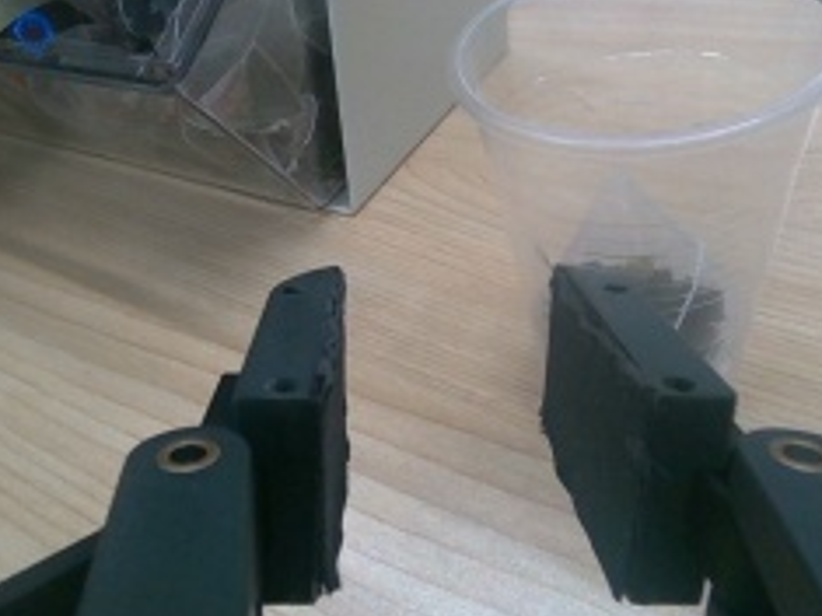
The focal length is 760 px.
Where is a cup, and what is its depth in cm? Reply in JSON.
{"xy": [645, 75], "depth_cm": 17.6}
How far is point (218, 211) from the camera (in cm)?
29.4
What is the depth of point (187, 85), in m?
0.207
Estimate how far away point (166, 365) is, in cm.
23.8
